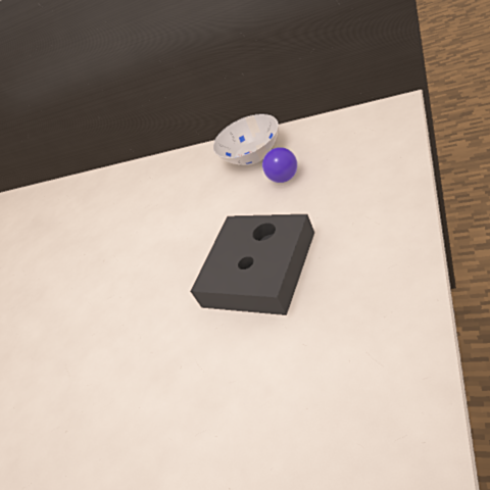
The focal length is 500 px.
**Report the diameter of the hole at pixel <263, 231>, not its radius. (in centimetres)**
2.6 centimeters.

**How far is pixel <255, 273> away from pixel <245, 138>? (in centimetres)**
27.9 centimeters.

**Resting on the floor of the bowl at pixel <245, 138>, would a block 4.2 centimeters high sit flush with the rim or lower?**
No.

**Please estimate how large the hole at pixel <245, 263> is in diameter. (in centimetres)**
1.7 centimeters.

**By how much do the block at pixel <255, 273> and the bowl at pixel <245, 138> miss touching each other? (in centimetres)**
10.4 centimeters.

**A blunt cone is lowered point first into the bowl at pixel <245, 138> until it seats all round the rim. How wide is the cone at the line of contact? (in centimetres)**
9.0 centimeters.

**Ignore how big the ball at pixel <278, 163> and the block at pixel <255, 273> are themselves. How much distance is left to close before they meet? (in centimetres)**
7.1 centimeters.

